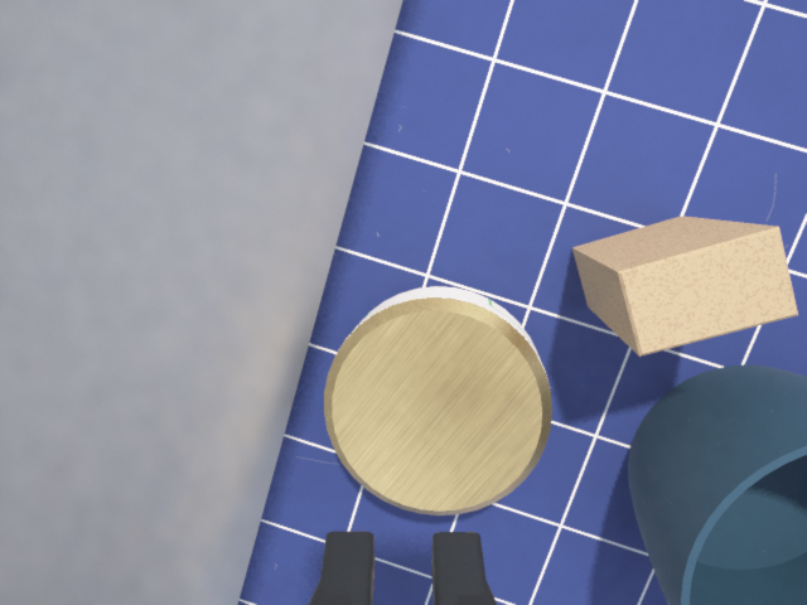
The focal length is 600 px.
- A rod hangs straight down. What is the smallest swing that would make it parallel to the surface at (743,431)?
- about 1°
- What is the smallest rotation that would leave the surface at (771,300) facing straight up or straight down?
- about 0°
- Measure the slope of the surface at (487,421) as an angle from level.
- about 0°
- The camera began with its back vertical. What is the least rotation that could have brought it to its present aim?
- about 78°
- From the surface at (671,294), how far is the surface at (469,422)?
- about 9 centimetres
